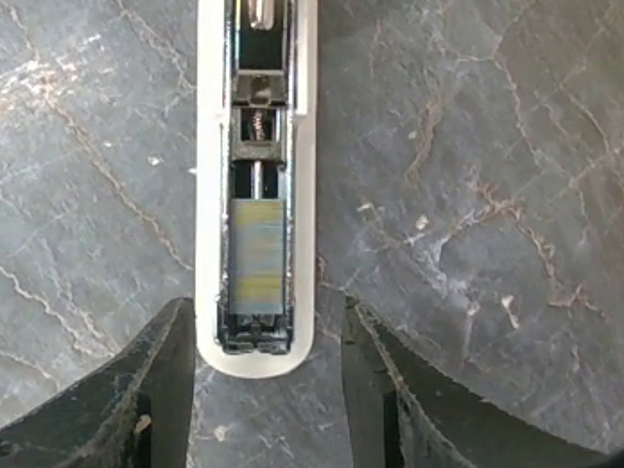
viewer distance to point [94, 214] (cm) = 17.9
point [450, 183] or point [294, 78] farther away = point [450, 183]
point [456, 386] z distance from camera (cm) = 9.9
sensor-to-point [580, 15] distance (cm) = 19.3
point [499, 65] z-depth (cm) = 19.1
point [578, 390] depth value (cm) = 19.4
